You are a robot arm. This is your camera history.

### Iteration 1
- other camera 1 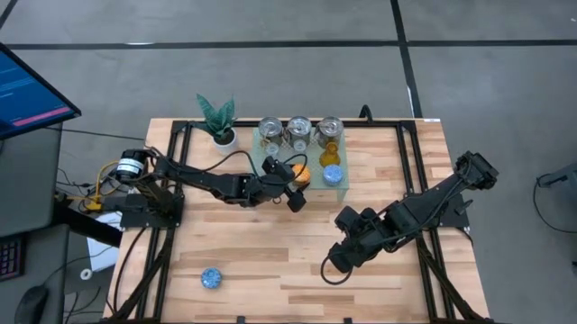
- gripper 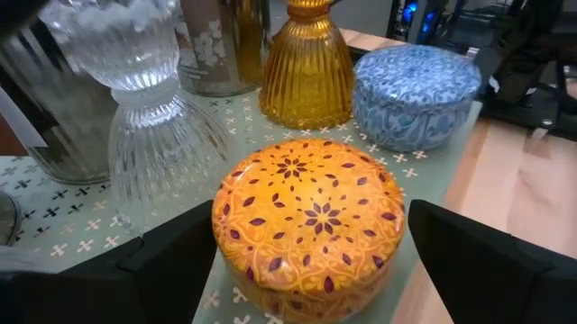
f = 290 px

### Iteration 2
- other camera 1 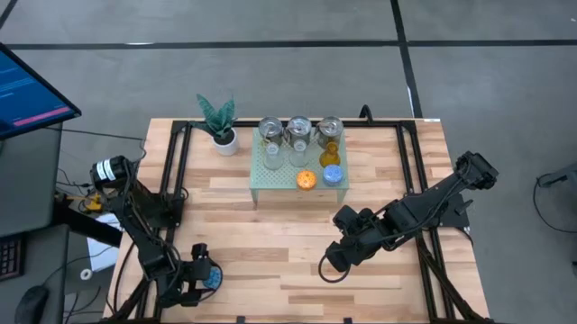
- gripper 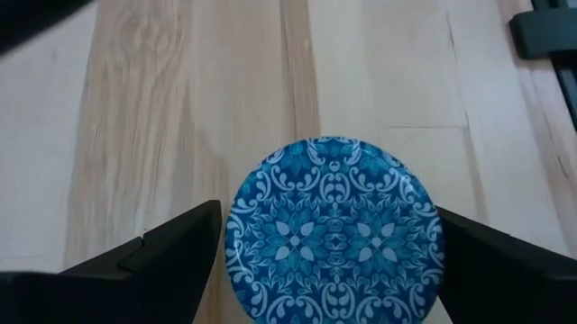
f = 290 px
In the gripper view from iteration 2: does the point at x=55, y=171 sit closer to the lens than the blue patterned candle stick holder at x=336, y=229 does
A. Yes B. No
B

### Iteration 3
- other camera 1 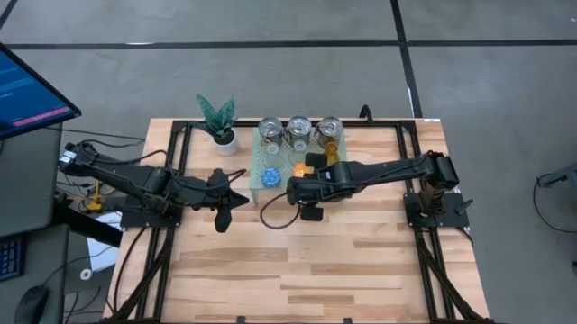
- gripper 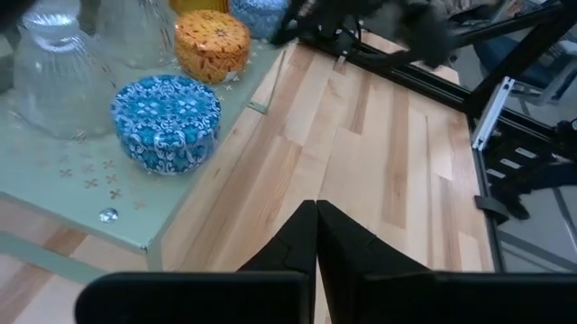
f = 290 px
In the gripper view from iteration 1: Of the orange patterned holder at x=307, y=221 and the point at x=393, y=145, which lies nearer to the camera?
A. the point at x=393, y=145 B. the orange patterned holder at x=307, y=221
B
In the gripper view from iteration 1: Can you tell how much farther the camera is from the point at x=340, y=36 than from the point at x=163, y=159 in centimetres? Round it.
6 centimetres
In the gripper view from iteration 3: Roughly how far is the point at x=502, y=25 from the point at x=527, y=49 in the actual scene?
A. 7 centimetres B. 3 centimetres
A
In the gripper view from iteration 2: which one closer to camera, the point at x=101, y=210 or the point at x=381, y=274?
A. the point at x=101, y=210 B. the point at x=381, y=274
B
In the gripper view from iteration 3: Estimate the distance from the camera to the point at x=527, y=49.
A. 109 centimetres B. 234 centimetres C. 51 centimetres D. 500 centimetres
C
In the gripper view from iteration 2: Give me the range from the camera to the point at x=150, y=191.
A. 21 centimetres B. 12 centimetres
B
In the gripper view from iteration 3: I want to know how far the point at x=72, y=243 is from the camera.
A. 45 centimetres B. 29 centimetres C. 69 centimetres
B
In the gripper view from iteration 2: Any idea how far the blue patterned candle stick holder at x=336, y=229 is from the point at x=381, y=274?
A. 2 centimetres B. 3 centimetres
A
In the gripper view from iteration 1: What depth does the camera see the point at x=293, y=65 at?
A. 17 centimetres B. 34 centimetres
A
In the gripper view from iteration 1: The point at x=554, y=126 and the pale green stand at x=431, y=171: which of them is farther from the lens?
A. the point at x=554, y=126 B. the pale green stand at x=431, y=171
A
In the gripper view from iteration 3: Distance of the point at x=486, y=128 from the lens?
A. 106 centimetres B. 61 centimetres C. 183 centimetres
B
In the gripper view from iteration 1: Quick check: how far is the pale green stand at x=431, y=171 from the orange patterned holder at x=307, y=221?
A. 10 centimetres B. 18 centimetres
A
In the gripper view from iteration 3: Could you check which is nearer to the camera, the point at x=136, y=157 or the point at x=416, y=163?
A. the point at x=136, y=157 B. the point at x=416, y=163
A
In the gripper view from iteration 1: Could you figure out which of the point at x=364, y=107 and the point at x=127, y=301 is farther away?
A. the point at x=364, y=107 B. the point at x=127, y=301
A
